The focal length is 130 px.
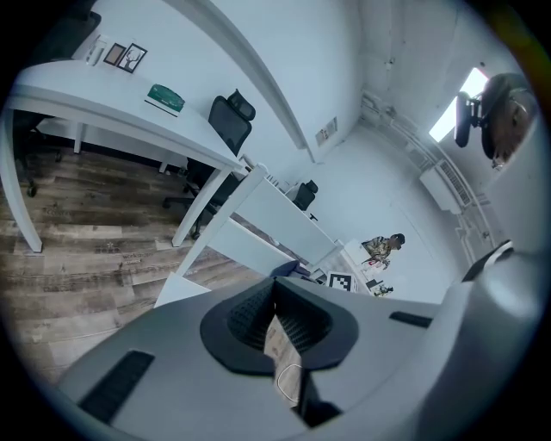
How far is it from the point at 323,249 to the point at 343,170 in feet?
8.973

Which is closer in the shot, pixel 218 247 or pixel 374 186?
pixel 218 247

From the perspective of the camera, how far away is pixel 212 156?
17.73 inches

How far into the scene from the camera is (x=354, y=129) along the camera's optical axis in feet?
7.756

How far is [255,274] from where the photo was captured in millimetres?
1211

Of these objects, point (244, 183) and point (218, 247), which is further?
point (218, 247)

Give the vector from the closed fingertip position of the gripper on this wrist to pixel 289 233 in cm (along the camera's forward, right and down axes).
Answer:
(22.3, 3.4, -1.0)

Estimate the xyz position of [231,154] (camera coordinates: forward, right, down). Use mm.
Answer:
(592, -211, -310)

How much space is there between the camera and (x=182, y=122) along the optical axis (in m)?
0.389

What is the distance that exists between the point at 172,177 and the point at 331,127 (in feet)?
8.570

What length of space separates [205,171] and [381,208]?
9.625 ft

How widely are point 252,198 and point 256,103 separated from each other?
4.956 ft

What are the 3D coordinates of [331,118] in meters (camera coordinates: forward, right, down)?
(1.791, 0.993, -1.682)

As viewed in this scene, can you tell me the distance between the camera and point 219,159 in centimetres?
48.6

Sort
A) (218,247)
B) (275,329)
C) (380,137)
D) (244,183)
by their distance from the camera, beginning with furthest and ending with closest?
(380,137) > (275,329) > (218,247) > (244,183)

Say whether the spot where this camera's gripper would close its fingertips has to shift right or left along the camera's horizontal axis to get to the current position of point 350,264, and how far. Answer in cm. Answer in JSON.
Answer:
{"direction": "right", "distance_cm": 69.7}

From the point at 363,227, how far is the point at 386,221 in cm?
47.4

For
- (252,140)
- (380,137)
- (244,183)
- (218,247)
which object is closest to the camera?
(244,183)

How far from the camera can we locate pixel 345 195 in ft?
8.121

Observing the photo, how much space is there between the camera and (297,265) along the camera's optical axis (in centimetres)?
37.4

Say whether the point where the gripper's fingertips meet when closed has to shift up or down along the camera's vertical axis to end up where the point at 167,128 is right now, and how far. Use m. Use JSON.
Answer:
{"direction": "up", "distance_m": 0.313}

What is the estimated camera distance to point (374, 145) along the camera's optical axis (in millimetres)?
2176

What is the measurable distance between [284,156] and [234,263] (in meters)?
1.917

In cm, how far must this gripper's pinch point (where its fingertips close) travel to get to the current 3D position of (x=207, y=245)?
27.0

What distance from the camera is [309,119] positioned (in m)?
1.586

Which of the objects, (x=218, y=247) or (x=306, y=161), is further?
(x=306, y=161)

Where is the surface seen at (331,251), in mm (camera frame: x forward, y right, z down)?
(394, 186, 111)
